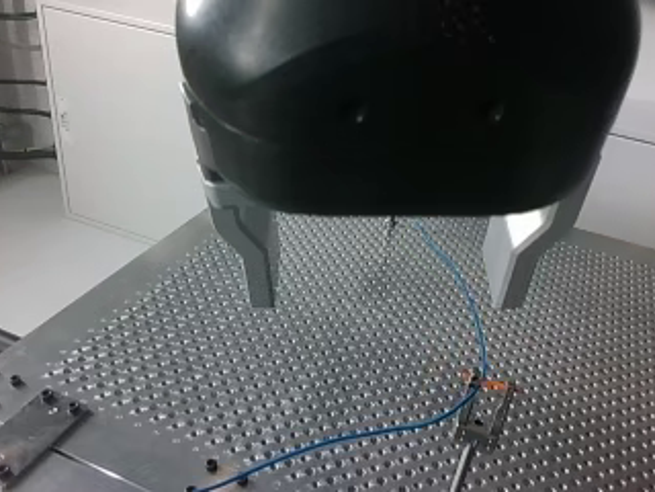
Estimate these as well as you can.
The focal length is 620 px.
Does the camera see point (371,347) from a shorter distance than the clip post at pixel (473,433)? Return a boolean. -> false
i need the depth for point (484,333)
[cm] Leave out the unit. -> 73.3
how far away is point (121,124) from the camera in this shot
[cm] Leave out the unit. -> 187.8
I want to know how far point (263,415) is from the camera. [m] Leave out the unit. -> 0.588
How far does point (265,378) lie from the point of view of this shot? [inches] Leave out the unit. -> 24.9
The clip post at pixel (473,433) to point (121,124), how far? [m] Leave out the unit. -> 1.684
